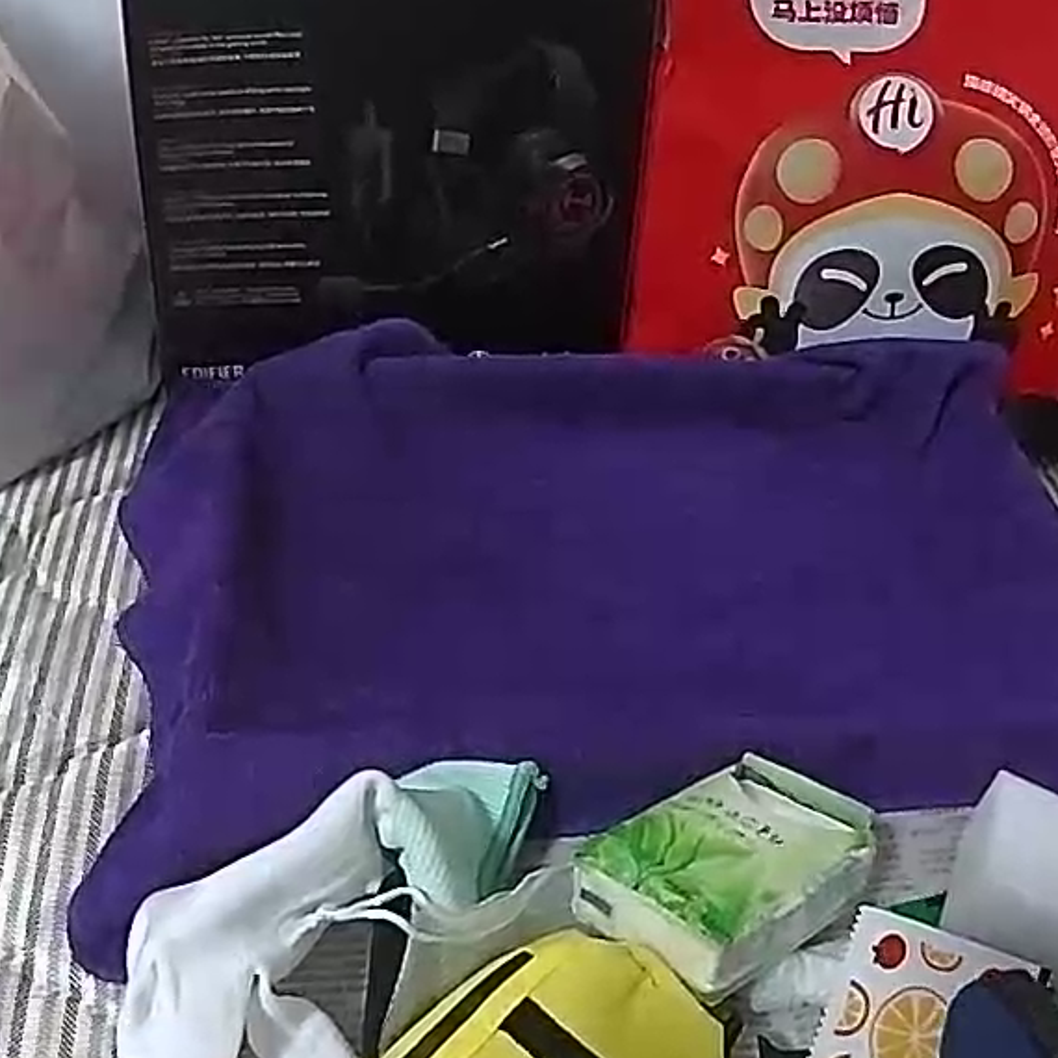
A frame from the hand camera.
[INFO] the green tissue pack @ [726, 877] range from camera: 29.1 cm
